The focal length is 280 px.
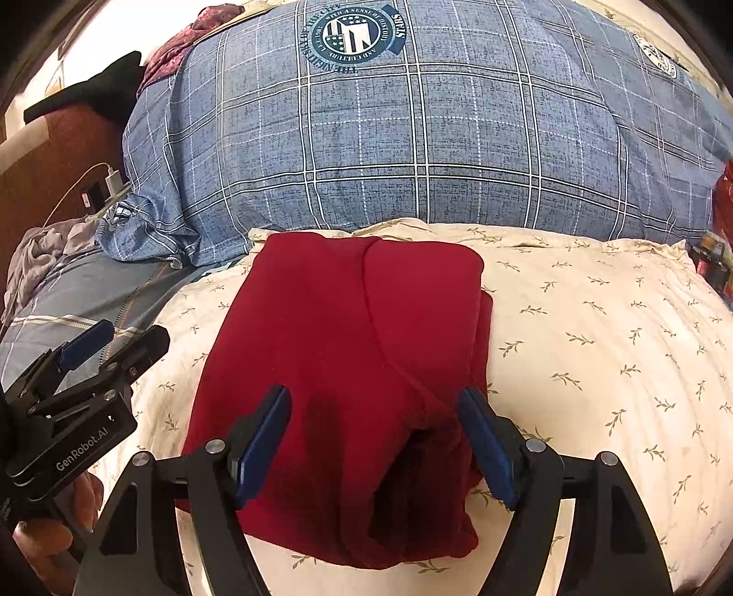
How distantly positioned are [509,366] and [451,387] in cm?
8.3

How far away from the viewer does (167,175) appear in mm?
350

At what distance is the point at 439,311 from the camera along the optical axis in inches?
6.35

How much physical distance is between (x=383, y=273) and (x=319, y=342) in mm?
62

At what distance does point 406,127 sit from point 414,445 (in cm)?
36.2

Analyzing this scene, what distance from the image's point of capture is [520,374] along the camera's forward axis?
18.2cm

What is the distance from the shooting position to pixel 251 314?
7.89 inches

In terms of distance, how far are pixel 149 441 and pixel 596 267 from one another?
502 millimetres

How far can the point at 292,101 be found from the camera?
31.0 cm

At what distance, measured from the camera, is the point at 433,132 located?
30.7cm

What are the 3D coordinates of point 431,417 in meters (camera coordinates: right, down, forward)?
(0.027, 0.047, 0.121)

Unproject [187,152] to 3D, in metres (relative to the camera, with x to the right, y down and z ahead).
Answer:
(-0.332, -0.290, 0.365)

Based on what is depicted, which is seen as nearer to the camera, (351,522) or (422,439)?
(351,522)

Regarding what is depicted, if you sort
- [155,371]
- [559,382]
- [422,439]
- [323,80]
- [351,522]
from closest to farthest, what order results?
[351,522] → [422,439] → [559,382] → [155,371] → [323,80]

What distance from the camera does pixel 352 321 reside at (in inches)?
6.71

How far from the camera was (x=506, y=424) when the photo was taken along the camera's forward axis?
8.0 centimetres

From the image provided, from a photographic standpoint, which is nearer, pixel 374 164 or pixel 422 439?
pixel 422 439

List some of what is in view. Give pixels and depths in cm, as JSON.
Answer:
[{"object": "blue plaid duvet", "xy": [412, 137], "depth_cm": 31.4}, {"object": "cream leaf-print pillow", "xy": [595, 348], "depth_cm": 18.0}, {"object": "red garment", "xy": [347, 375], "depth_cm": 14.7}]
